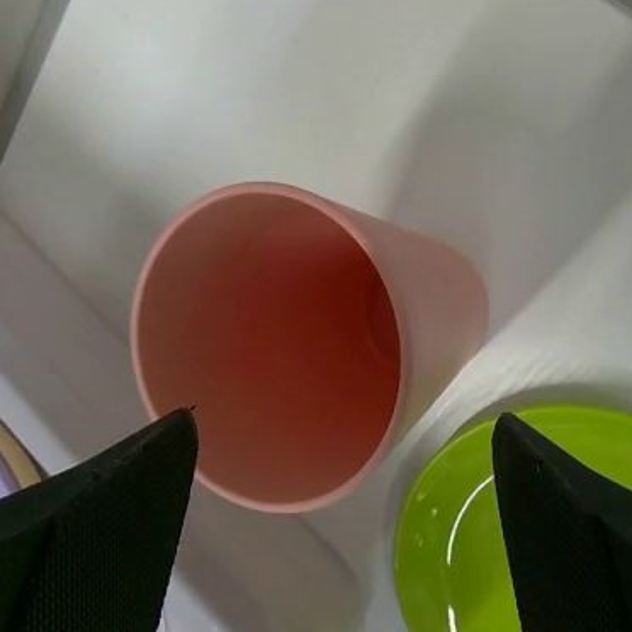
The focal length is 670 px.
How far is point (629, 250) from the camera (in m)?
0.25
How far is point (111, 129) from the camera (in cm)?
34.9
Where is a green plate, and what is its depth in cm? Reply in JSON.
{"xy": [452, 583], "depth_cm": 29.0}
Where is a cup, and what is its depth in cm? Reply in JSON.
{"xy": [310, 321], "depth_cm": 26.1}
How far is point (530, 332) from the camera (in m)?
0.27
